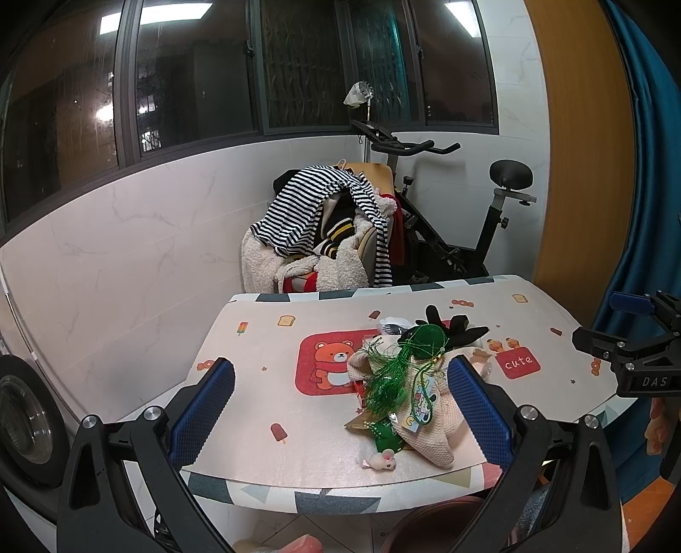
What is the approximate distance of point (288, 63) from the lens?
1227 millimetres

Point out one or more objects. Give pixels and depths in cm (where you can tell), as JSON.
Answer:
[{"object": "blue curtain", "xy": [646, 212]}, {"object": "exercise bike", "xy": [487, 238], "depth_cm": 105.3}, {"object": "clothes-heaped chair", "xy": [323, 229], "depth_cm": 98.1}, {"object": "striped shirt", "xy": [314, 203], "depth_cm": 96.3}]

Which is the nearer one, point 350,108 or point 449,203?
point 449,203

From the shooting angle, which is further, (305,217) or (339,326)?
(305,217)

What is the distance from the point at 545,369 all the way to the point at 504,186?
79.6 cm

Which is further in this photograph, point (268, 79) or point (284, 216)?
point (268, 79)

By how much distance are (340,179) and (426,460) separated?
942 mm

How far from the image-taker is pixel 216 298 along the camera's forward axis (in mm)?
1157

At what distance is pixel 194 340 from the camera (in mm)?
1117

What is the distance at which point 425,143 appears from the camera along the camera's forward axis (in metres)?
0.89

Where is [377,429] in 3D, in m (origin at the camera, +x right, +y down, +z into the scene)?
(0.057, 0.213, 0.336)

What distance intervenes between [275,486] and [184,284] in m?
0.98

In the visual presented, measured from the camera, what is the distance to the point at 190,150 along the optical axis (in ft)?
3.01

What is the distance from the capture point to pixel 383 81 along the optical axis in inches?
58.31

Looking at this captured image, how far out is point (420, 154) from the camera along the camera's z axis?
1.37 m

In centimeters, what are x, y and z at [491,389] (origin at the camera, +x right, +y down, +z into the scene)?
(6.1, 4.2, 8.5)

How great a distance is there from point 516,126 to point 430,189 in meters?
0.66

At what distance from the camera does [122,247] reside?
76.3 centimetres
